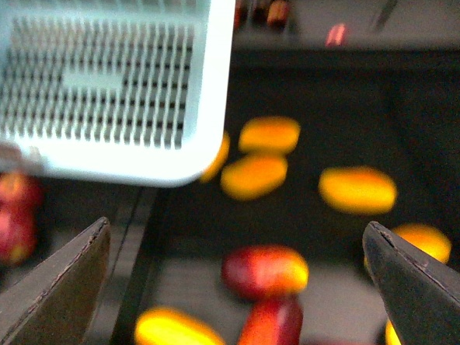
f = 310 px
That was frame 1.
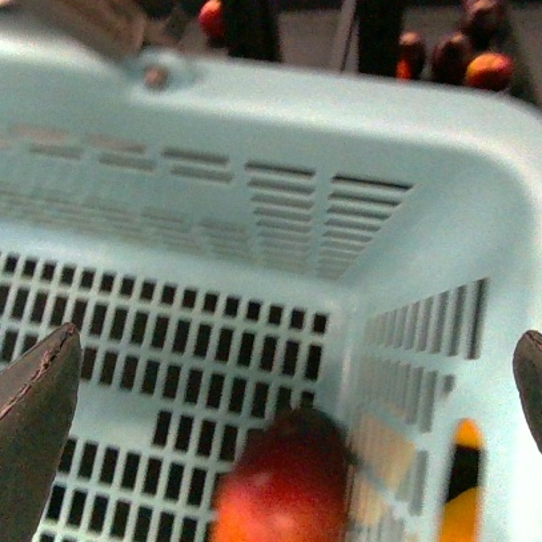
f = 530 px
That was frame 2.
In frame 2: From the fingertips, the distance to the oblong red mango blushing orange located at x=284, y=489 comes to 20 cm.
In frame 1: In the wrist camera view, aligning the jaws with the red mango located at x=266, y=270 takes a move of 6 cm right and 27 cm down.
